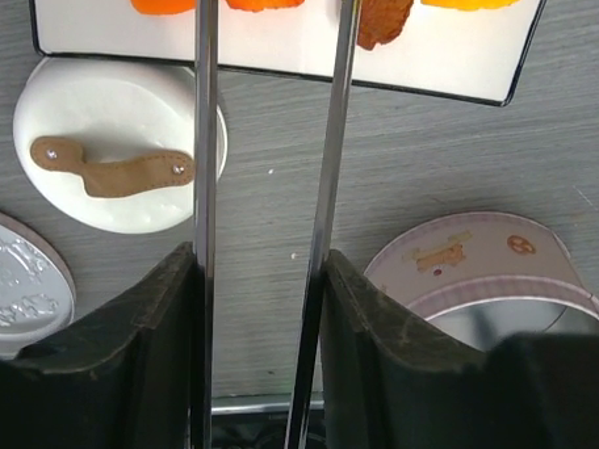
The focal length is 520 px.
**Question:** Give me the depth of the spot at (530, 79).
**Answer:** Looks like 25.4 cm.

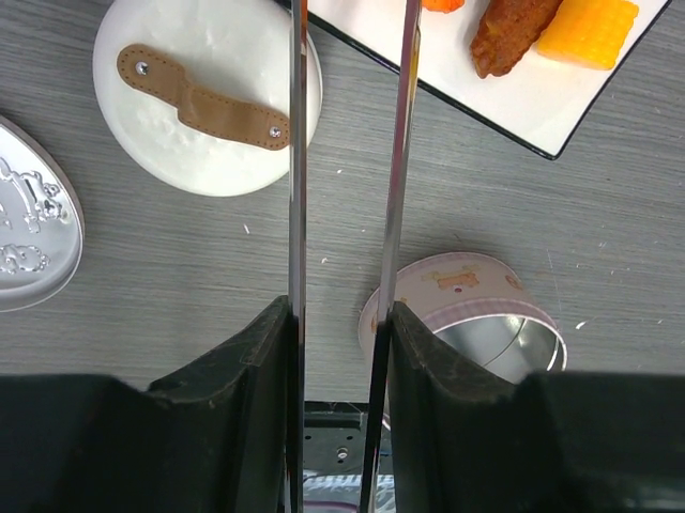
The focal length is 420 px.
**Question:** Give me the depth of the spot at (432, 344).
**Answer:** Looks like 10.1 cm.

